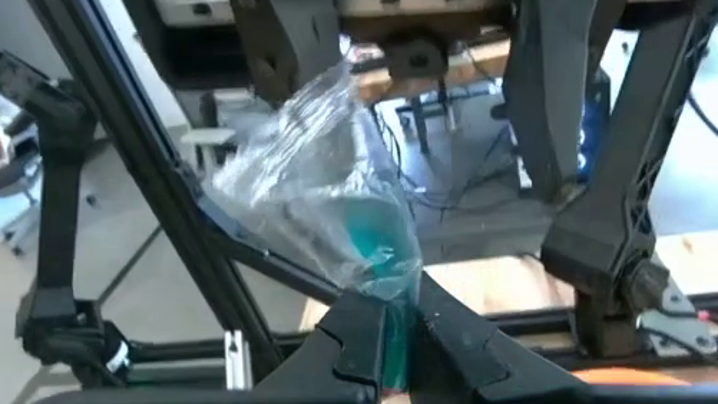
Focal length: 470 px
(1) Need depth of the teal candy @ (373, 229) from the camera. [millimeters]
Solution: 96 millimeters.
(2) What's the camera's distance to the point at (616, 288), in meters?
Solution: 0.385 meters.
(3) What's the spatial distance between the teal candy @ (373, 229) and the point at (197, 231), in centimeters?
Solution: 34.7 centimeters.
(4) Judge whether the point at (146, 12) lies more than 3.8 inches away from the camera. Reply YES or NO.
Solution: YES.
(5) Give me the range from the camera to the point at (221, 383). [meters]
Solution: 0.545 meters.
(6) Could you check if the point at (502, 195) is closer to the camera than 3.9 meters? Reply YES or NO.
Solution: YES.
